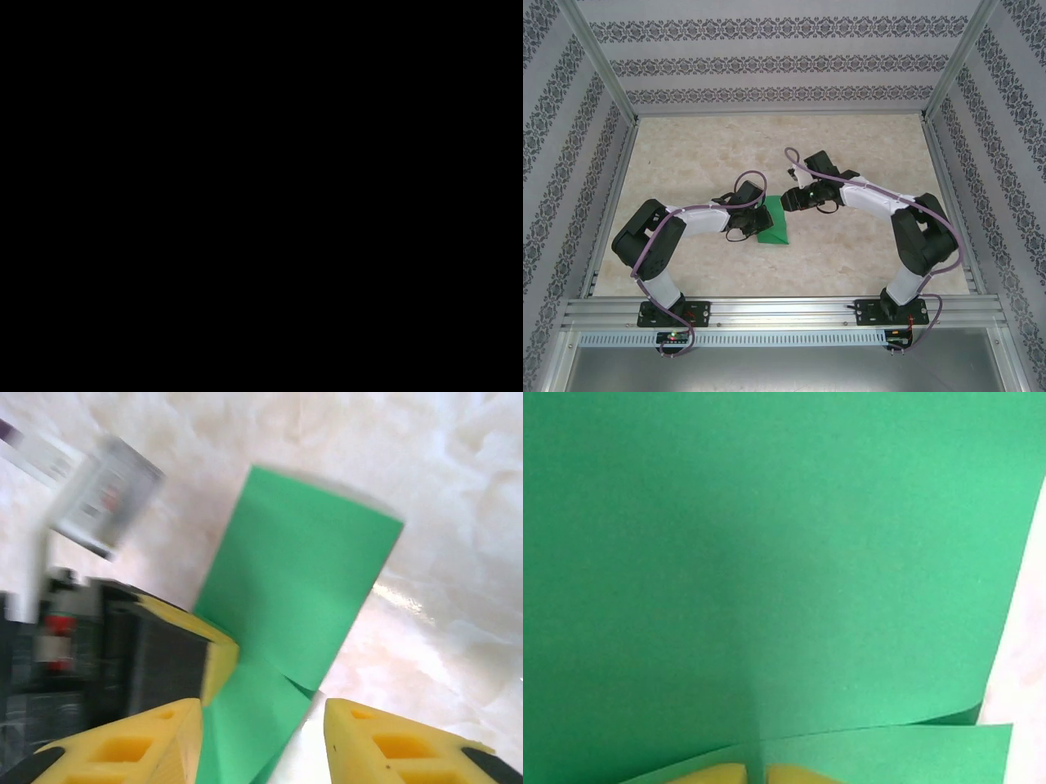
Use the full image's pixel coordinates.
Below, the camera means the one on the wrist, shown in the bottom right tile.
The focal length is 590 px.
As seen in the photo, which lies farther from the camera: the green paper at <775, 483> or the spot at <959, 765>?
the spot at <959, 765>
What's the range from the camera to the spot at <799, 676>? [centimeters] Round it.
9cm
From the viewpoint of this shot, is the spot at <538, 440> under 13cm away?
yes
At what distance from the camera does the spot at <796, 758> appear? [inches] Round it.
4in
